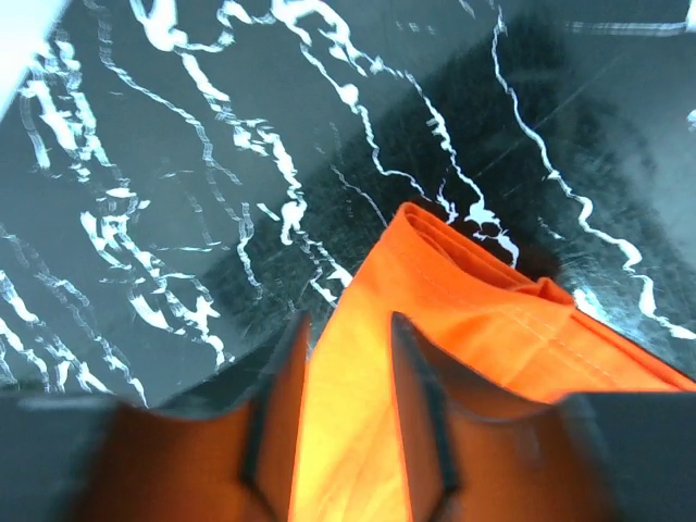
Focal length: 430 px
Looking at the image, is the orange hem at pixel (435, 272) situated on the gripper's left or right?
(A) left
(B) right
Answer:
B
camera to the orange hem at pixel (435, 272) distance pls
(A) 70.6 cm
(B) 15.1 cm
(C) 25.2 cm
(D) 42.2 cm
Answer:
B
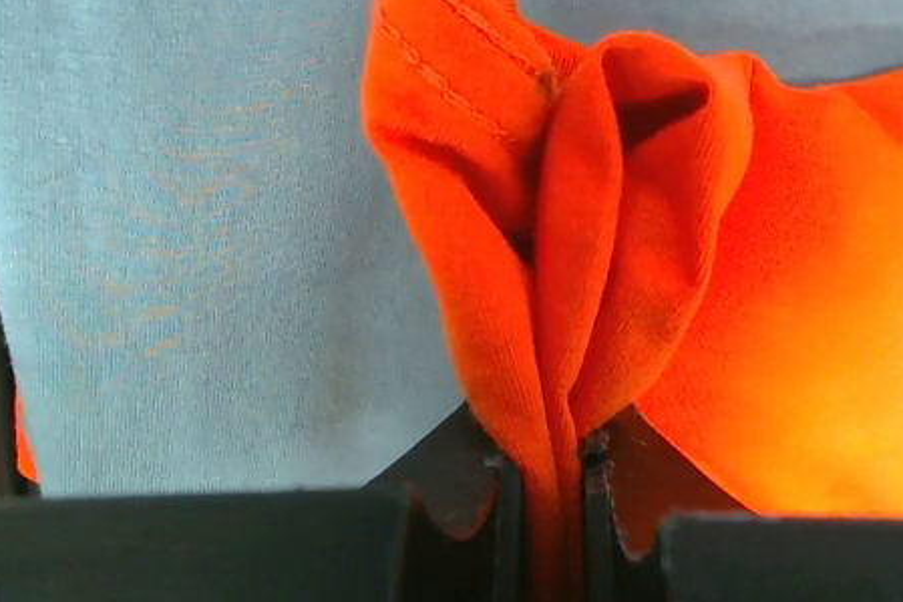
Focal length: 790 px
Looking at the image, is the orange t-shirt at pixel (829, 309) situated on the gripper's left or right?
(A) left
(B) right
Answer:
B
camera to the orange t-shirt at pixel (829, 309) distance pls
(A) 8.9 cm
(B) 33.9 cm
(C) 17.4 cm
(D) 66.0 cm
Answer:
C
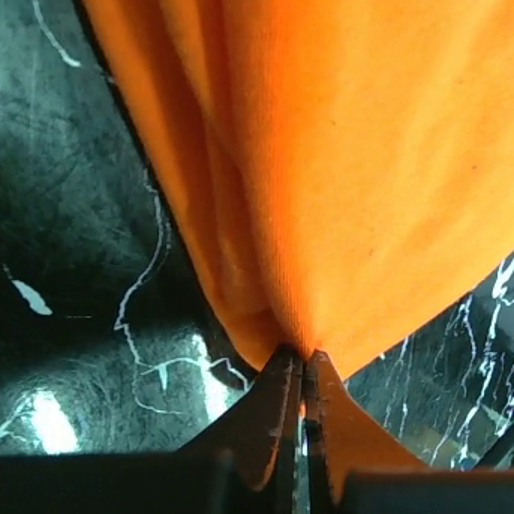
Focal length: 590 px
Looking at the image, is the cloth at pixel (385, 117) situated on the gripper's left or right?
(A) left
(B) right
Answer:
B
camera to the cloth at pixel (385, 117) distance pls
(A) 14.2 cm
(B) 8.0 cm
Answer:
A
